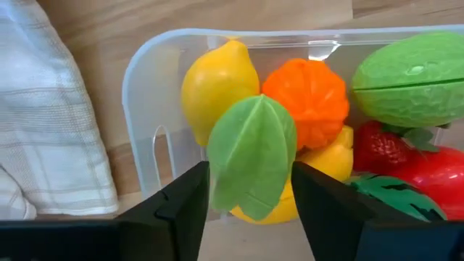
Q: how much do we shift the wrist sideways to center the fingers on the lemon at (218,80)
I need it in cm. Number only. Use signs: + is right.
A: -2
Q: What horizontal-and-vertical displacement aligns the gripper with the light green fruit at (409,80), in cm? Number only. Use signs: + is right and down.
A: [7, -4]
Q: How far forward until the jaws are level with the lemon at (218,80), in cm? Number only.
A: 2
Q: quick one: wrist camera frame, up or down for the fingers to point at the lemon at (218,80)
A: up
